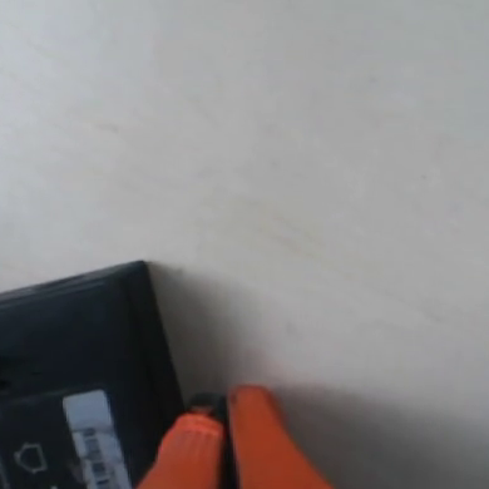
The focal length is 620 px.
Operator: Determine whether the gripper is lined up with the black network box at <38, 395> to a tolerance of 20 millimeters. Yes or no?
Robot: No.
